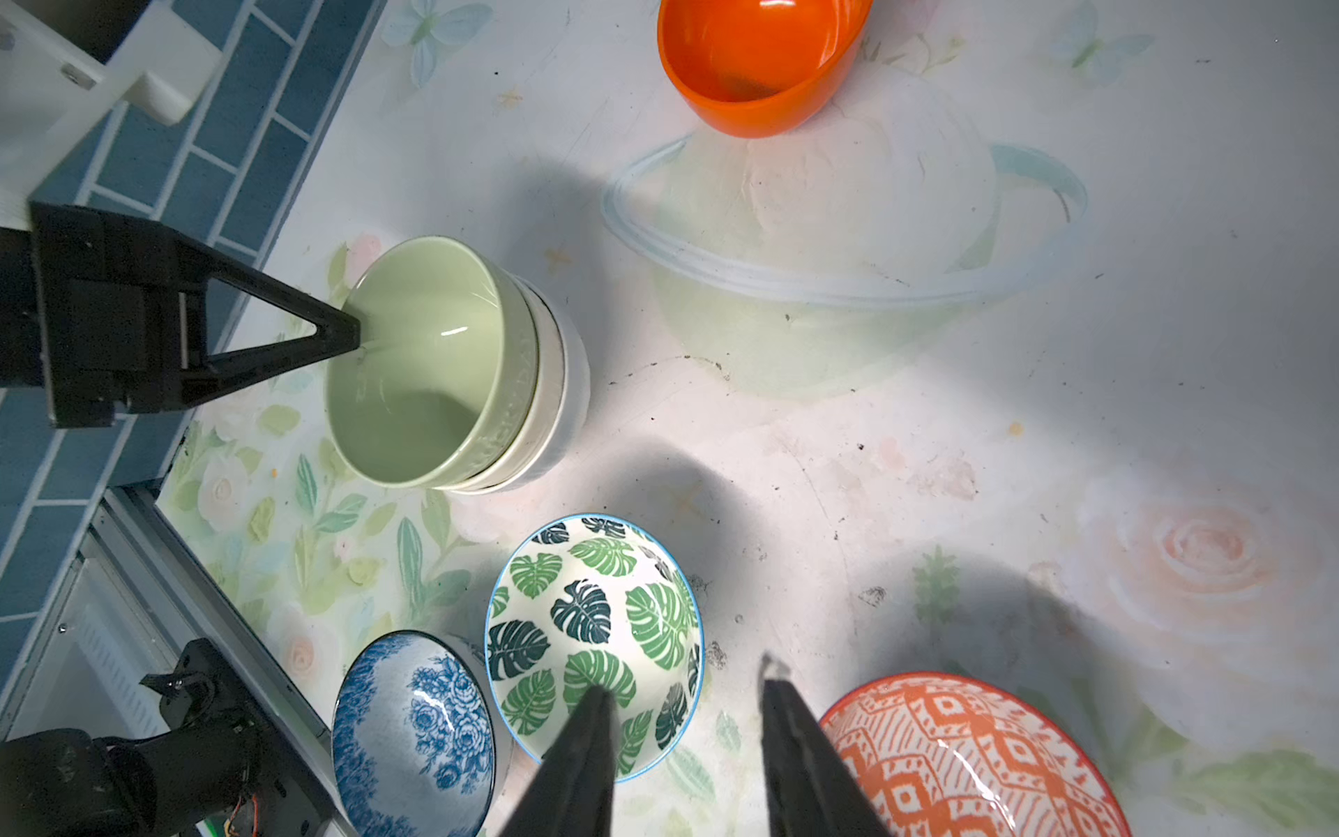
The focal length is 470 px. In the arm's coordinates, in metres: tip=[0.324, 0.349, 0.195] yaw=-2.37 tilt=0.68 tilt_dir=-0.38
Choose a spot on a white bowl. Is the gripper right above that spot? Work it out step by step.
White bowl: at (577, 385)
Where the gripper would land: (778, 579)
Gap right in the image ≈ -0.097 m
Gap up in the image ≈ 0.097 m
Image right, in the arm's axes = (cos(yaw), sin(yaw)) = (cos(-2.37), sin(-2.37)) = (-0.717, -0.697)
Image up, in the arm's axes = (-sin(yaw), cos(yaw)) = (0.697, -0.717)
Move = gap right · image right + gap up · image up = -0.097 · (-0.717, -0.697) + 0.097 · (0.697, -0.717) = (0.137, -0.002) m
Goal = tip + move = (0.324, 0.349) + (0.137, -0.002) = (0.461, 0.347) m
Length of the move = √(0.137² + (-0.002)²) = 0.137 m
Lined up (within 0.02 m)? 0.137 ≥ 0.02, so no
